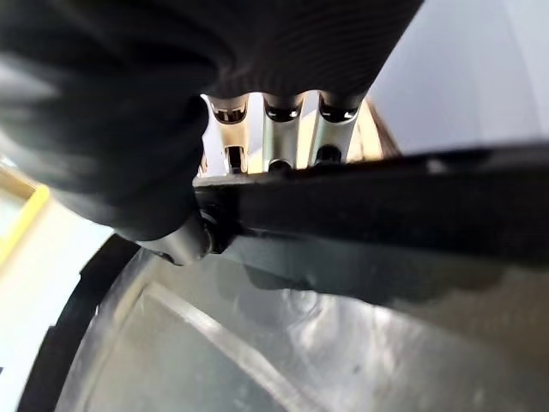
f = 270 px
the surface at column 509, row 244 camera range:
8 centimeters.
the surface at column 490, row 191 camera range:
7 centimeters.
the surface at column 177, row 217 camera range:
9 centimeters.
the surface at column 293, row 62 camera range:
7 centimeters.
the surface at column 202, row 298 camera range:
14 centimeters.
